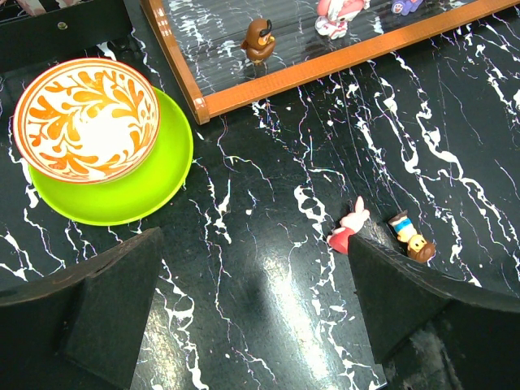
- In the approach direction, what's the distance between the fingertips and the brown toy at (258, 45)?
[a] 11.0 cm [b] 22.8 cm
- [b] 22.8 cm
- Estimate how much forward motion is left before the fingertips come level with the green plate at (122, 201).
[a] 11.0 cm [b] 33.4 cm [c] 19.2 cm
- [a] 11.0 cm
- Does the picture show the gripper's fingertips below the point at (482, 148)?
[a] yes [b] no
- [a] yes
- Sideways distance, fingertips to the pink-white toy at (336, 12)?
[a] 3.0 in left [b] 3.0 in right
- [b] 3.0 in right
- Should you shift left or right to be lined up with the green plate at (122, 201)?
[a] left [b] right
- [a] left
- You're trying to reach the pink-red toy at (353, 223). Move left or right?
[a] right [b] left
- [a] right
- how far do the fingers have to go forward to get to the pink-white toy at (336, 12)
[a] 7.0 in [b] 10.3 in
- [b] 10.3 in
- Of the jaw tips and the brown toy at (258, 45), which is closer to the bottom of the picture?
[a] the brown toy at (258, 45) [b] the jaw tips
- [b] the jaw tips
